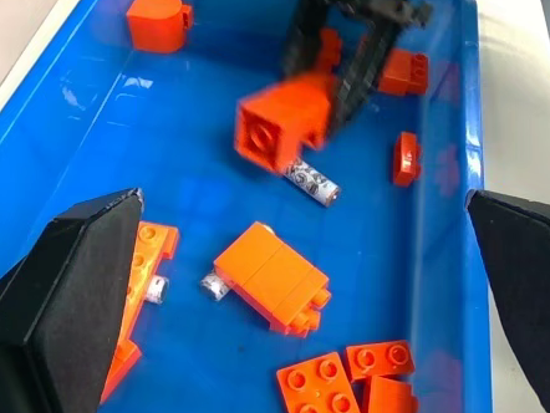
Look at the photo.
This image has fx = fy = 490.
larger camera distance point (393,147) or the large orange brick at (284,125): Point (393,147)
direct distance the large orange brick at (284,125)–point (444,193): 0.084 meters
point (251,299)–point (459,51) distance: 0.176 meters
